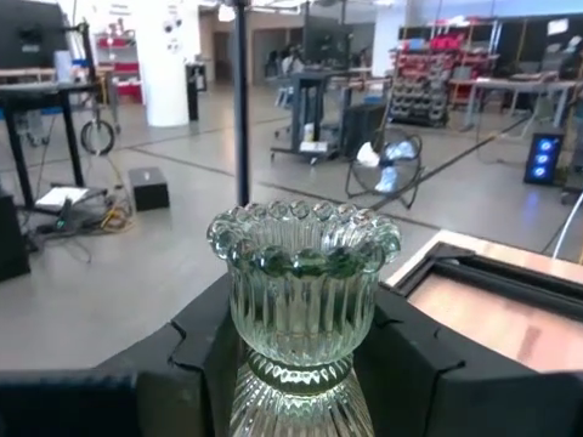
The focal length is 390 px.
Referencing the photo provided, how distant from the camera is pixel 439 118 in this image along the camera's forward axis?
5866 mm

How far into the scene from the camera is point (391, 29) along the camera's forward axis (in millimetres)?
5733

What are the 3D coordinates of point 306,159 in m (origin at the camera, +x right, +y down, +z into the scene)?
(0.158, -0.659, 4.453)

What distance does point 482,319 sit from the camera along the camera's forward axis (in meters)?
0.530

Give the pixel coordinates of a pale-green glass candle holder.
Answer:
[304, 285]

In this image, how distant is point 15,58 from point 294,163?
2681 millimetres

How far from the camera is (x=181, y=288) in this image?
2.098 meters

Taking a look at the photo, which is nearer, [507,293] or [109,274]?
[507,293]

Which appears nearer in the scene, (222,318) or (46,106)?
(222,318)

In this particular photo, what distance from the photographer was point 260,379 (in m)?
0.087

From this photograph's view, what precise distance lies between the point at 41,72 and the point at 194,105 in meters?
3.613

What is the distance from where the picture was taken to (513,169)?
4267 millimetres

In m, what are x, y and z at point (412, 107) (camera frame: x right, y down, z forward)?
(1.751, -1.628, 5.938)

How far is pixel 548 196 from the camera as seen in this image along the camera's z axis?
3.549 m

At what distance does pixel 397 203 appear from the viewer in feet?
10.904

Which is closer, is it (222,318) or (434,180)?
(222,318)

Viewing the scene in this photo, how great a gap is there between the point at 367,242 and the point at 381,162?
131.17 inches

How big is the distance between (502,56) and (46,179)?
19.706 feet
